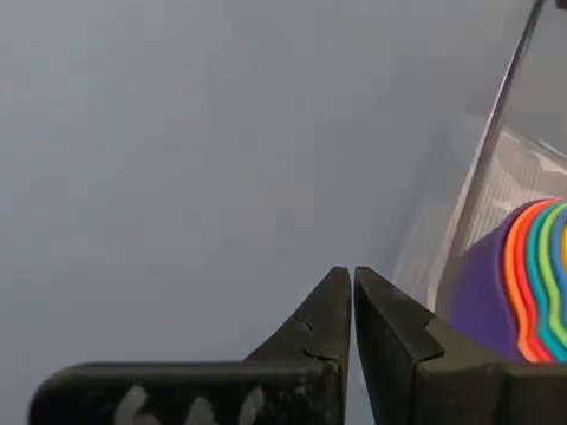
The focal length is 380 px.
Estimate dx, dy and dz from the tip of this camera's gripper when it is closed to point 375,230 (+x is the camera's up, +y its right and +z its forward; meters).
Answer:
(0.010, 0.031, 0.099)

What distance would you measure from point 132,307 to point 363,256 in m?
0.111

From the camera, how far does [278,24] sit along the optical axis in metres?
0.270

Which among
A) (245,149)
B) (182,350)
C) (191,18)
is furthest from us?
(191,18)

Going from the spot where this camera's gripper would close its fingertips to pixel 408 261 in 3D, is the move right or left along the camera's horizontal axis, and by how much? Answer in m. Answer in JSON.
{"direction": "right", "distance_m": 0.048}

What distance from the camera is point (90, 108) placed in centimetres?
20.9

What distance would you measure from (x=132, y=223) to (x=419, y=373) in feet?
0.523

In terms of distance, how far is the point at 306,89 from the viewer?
246 mm

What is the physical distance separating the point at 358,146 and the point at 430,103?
76 millimetres

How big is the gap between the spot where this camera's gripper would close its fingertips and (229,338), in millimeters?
82

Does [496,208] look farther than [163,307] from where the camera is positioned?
Yes

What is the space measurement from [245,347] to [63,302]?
0.251 feet

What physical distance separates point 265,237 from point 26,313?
10.2 cm

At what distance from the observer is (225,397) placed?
0.118ft

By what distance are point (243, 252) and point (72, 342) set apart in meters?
0.078

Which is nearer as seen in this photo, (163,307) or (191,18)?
(163,307)

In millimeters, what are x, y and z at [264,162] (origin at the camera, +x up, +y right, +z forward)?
(28, -10, 214)

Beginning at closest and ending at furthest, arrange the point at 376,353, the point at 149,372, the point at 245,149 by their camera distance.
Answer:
the point at 149,372
the point at 376,353
the point at 245,149

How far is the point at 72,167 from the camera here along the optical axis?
19.2 cm

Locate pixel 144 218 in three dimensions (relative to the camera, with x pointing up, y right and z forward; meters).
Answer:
(-0.003, -0.065, 0.186)

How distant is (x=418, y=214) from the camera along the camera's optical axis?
217 millimetres

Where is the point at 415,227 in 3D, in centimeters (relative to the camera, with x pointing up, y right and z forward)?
(-0.8, 7.5, 21.3)

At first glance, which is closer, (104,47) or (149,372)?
(149,372)

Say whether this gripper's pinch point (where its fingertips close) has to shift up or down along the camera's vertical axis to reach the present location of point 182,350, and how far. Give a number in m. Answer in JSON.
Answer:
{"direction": "down", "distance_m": 0.037}

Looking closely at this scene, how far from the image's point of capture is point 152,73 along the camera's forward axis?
0.228 metres

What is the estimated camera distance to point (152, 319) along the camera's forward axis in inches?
6.56

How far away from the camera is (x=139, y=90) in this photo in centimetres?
22.0
